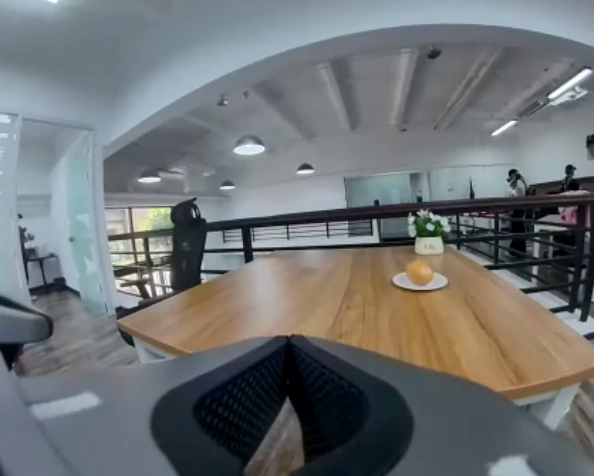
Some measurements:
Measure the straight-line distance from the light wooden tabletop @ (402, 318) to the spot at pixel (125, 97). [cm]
328.9 cm.
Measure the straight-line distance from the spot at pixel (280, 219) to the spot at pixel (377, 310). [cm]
106.4 cm.
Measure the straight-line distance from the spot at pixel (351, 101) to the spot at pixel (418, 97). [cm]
146.9 cm.
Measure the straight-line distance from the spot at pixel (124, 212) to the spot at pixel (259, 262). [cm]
570.6 cm.
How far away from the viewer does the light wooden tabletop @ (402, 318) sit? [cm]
40.5 cm.
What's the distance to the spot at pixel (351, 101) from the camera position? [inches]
169.1 in.
